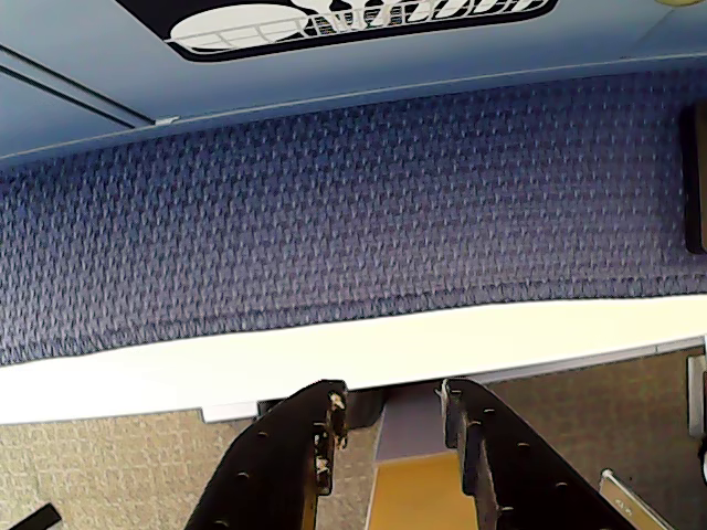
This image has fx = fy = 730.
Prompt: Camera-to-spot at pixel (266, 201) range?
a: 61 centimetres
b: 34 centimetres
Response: b

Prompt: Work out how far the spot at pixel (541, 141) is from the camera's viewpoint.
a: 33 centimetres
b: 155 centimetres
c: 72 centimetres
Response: a

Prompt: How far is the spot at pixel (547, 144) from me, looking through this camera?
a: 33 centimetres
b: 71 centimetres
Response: a

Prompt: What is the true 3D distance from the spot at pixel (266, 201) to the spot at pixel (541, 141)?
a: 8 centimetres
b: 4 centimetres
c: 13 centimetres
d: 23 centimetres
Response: c

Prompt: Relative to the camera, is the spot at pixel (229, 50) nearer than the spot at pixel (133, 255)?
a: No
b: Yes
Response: b

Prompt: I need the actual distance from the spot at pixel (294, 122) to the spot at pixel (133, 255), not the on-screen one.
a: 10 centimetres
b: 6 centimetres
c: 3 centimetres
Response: a

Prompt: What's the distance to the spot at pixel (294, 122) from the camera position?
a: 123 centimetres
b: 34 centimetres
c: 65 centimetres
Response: b

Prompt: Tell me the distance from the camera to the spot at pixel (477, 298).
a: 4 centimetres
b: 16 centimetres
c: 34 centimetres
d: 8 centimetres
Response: c

